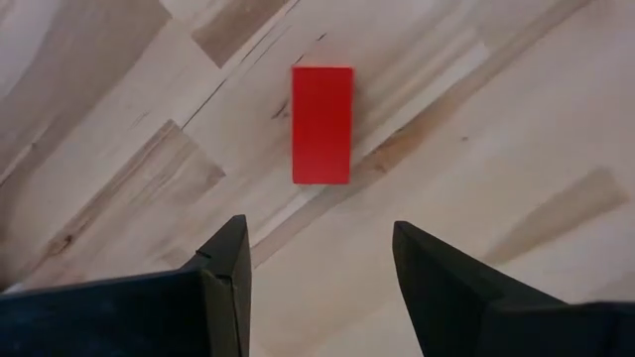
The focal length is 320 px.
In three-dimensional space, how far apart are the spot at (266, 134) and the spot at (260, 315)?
About 5.1 inches
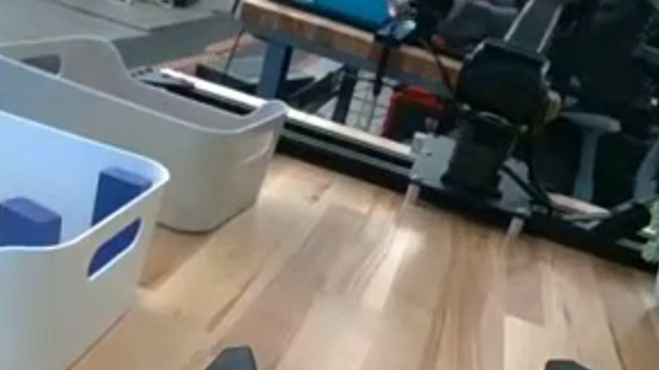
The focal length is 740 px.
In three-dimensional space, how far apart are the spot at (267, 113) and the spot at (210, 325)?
About 10.1 inches
